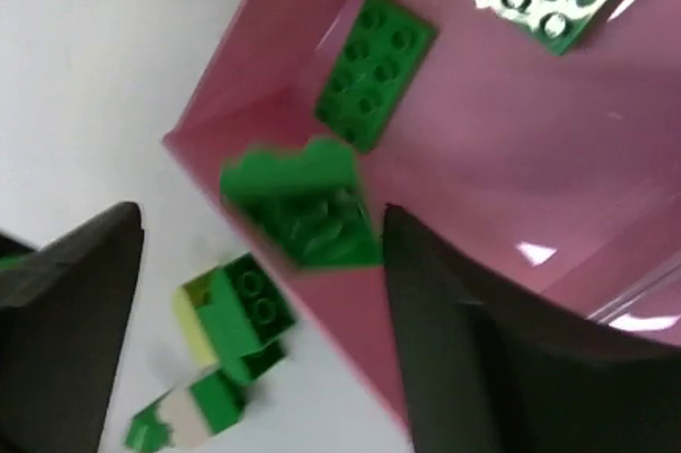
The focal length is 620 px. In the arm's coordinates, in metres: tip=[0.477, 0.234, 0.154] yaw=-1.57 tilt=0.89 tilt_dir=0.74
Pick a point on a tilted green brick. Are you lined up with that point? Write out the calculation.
Tilted green brick: pixel (302, 204)
Where the gripper would land, going straight down: (476, 124)
Error right in the image ~ 0.013 m, ignoring height (the point only appears left of the landing spot because of the viewpoint)
Error up in the image ~ 0.007 m, ignoring height (the point only appears below the landing spot because of the viewpoint)
Image right, in the arm's axes = (cos(yaw), sin(yaw)) = (cos(-1.57), sin(-1.57)) = (0.001, -1.000)
Image up, in the arm's axes = (-sin(yaw), cos(yaw)) = (1.000, 0.001)
Move = error right * image right + error up * image up = 0.013 * (0.001, -1.000) + 0.007 * (1.000, 0.001) = (0.007, -0.013) m
Target = tip + move = (0.477, 0.234) + (0.007, -0.013) = (0.484, 0.221) m
Length of the move = sqrt(0.007**2 + (-0.013)**2) = 0.015 m
Lined up (within 0.02 m)? 0.015 < 0.02, so yes
